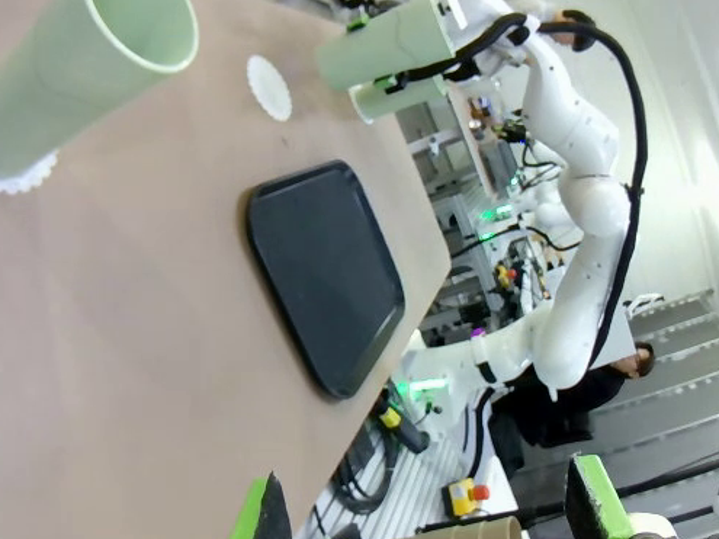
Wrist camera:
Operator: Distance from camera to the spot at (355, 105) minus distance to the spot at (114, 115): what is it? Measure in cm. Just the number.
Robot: 55.9
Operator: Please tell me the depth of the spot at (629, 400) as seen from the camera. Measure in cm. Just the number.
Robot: 418.4
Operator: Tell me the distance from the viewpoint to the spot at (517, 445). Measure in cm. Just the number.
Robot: 250.9
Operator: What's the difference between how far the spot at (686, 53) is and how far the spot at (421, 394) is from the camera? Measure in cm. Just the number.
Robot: 251.0
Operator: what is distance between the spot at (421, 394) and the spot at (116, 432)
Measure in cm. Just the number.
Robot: 81.8
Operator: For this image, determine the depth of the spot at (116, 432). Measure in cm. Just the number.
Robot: 32.8
